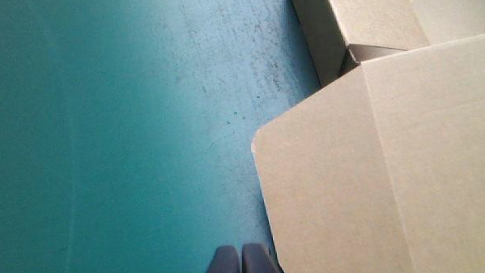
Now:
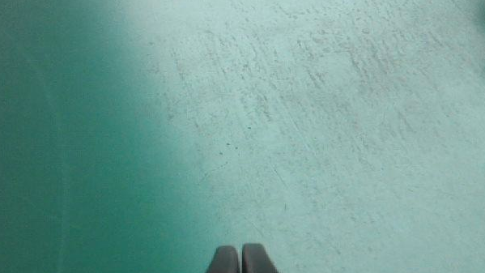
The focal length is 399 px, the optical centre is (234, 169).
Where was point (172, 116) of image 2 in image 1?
[179, 78]
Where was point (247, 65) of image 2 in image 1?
[259, 25]
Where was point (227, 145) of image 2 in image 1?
[235, 114]
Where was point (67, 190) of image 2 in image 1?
[76, 151]
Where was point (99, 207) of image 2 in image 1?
[108, 171]
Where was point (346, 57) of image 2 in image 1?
hidden
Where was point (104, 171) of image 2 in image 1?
[111, 133]
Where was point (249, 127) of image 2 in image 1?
[258, 96]
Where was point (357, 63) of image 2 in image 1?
hidden
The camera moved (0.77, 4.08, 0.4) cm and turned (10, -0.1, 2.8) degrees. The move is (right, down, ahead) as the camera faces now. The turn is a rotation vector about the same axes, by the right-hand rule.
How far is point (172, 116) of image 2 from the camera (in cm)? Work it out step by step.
Same point in image 1: (179, 78)
Lens distortion: small
Corrected for the turn = (179, 78) rotated by (-10, 0.1, -2.8) degrees = (178, 152)
Disparity in y = 152 − 116 = 36 px
Pixels from centre = 152 − 169 = -17 px
Depth = (focal length × move down − pixels from centre × move ahead) / disparity = (399 × 4.08 − (-17) × 0.4) / 36 = (1627.92 − (-6.8)) / 36 = 1634.72 / 36 = 45.4 cm
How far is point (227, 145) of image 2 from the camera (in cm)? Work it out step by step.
Same point in image 1: (235, 114)
Lens distortion: small
Corrected for the turn = (235, 114) rotated by (-10, 0.1, -2.8) degrees = (235, 184)
Disparity in y = 184 − 145 = 39 px
Pixels from centre = 184 − 169 = 15 px
Depth = (focal length × move down − pixels from centre × move ahead) / disparity = (399 × 4.08 − 15 × 0.4) / 39 = (1627.92 − 6) / 39 = 1621.92 / 39 = 41.6 cm
